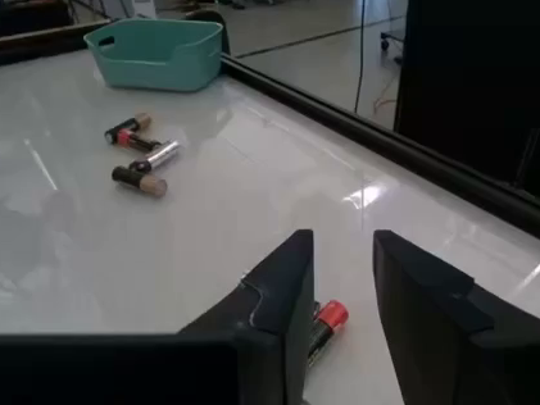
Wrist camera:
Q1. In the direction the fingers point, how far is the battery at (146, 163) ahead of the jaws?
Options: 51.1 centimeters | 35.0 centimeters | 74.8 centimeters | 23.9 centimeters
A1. 23.9 centimeters

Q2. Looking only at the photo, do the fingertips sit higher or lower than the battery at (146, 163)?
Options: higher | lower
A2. lower

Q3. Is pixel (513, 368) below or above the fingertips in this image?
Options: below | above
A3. below

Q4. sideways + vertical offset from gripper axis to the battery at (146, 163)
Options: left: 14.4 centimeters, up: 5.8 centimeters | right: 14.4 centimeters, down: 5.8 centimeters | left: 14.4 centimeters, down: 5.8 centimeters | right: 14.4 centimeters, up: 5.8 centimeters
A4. left: 14.4 centimeters, down: 5.8 centimeters

